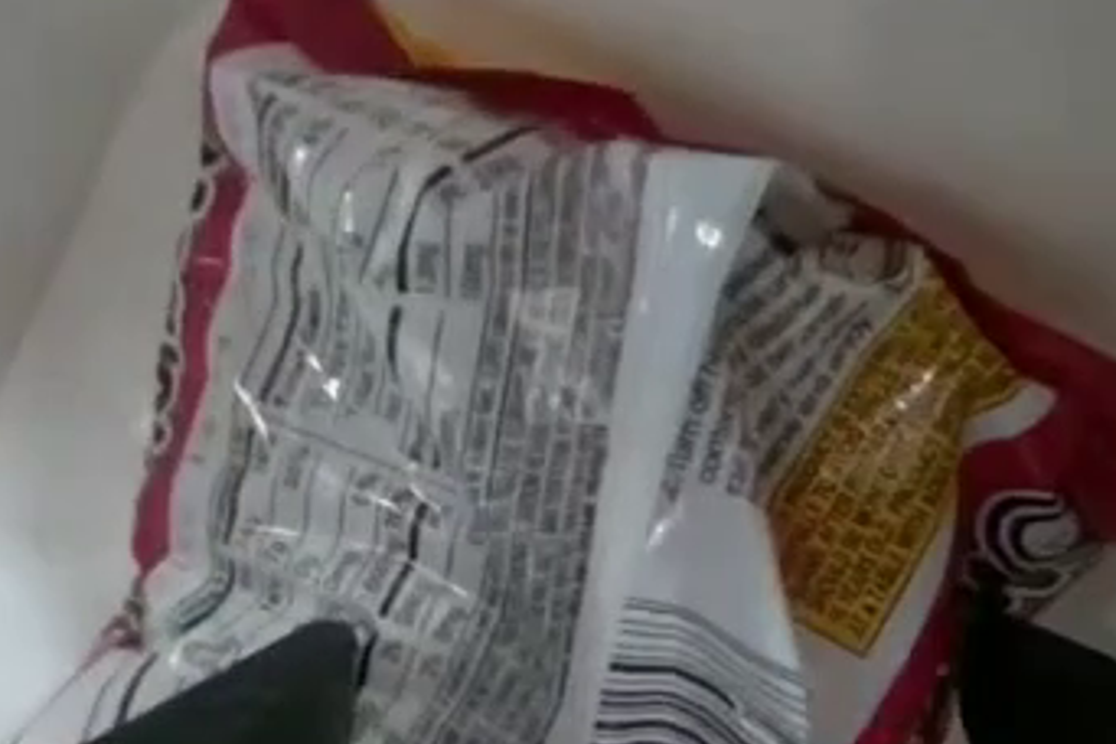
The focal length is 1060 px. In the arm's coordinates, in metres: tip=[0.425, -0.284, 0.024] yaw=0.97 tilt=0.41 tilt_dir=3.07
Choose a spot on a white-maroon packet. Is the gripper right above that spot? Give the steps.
White-maroon packet: at (546, 481)
Going straight down, the gripper lands at: (667, 661)
Error right in the image ≈ -0.008 m
Error up in the image ≈ 0.019 m
Image right, in the arm's axes = (cos(yaw), sin(yaw)) = (cos(0.97), sin(0.97)) = (0.565, 0.825)
Image up, in the arm's axes = (-sin(yaw), cos(yaw)) = (-0.825, 0.565)
Move = error right * image right + error up * image up = -0.008 * (0.565, 0.825) + 0.019 * (-0.825, 0.565) = (-0.020, 0.004) m
Goal = tip + move = (0.425, -0.284) + (-0.020, 0.004) = (0.405, -0.280) m
Length of the move = sqrt((-0.020)^2 + 0.004^2) = 0.02040 m
Lined up (within 0.02 m)? 0.02040 >= 0.02, so no
